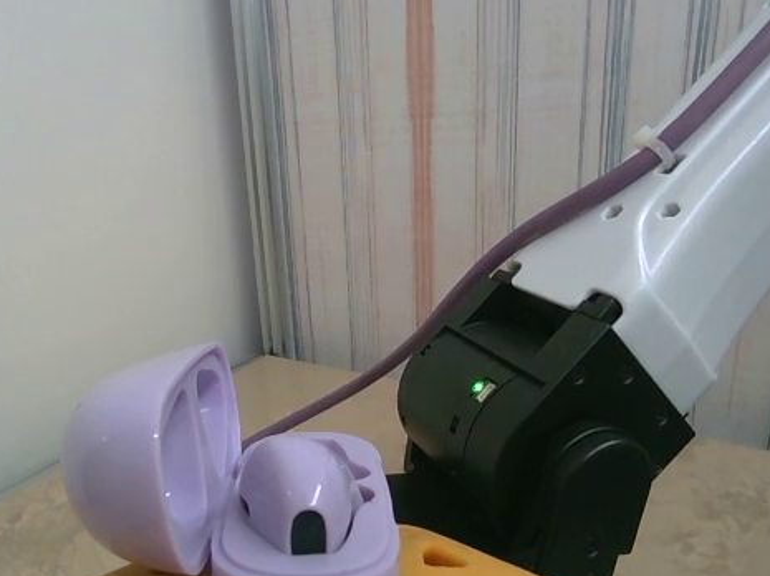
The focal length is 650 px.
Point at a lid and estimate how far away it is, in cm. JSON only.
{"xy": [153, 437], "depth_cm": 6.8}
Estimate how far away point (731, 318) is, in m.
0.206
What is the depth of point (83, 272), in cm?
82.2
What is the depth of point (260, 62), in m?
0.921
